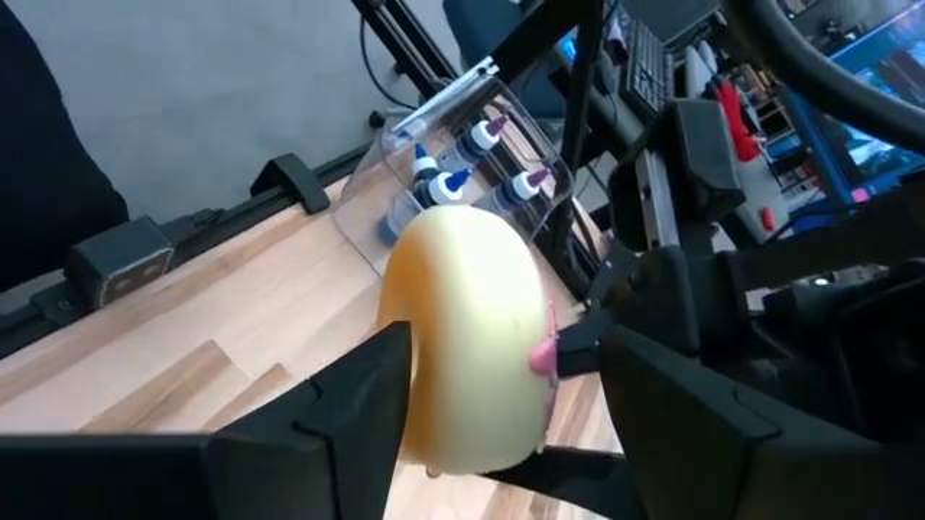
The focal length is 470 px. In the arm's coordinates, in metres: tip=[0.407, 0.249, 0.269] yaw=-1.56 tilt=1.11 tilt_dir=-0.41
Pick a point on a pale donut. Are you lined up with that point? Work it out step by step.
Pale donut: at (464, 282)
Going straight down, the gripper lands at: (508, 343)
Offset right in the image ~ -0.015 m
Offset up in the image ~ 0.009 m
Image right, in the arm's axes = (cos(yaw), sin(yaw)) = (cos(-1.56), sin(-1.56)) = (0.011, -1.000)
Image up, in the arm's axes = (-sin(yaw), cos(yaw)) = (1.000, 0.011)
Move = offset right * image right + offset up * image up = -0.015 * (0.011, -1.000) + 0.009 * (1.000, 0.011) = (0.009, 0.015) m
Goal = tip + move = (0.407, 0.249) + (0.009, 0.015) = (0.416, 0.264) m
Length of the move = sqrt(0.009**2 + 0.015**2) = 0.017 m
Lined up (within 0.02 m)? 0.017 < 0.02, so yes
